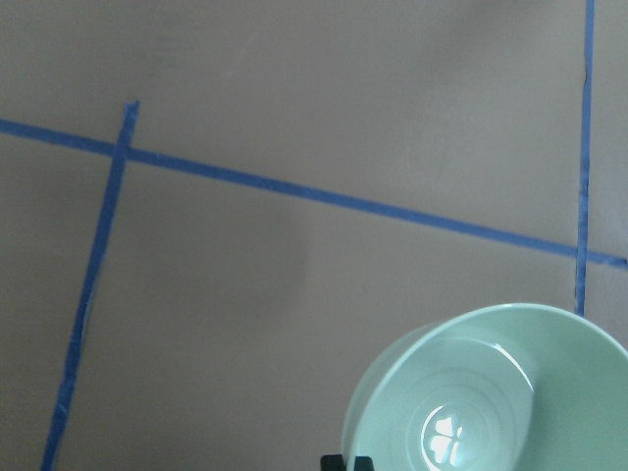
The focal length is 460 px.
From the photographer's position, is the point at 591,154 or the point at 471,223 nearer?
the point at 471,223

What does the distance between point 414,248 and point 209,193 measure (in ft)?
0.558

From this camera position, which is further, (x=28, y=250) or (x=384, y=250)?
(x=384, y=250)

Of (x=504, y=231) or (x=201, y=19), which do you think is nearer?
(x=201, y=19)

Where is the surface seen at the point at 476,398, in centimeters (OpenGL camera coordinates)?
(7.5, -7.5, -21.2)

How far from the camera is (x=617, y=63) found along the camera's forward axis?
0.448m

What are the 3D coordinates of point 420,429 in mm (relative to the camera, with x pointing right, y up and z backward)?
(48, -87, -209)

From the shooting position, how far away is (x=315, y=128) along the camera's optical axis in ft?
1.222

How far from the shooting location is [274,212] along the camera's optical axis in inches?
13.99

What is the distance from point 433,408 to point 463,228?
210mm

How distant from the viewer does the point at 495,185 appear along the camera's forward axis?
0.400 metres

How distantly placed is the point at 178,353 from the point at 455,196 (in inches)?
10.09

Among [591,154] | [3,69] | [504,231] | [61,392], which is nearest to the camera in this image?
[61,392]

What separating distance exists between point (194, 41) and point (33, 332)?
0.804 ft

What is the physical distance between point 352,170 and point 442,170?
0.262 ft

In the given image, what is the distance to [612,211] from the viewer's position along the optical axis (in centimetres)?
42.3

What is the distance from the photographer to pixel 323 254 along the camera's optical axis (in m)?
0.359

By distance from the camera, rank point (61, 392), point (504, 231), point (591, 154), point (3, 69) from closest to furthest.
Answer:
point (61, 392), point (3, 69), point (504, 231), point (591, 154)

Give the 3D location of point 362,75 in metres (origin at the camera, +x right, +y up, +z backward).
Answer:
(0.041, 0.139, -0.388)

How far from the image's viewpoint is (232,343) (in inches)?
13.19

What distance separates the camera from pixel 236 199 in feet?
1.151

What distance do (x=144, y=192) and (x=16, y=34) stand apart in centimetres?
15.0

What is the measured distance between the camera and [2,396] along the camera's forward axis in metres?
0.299
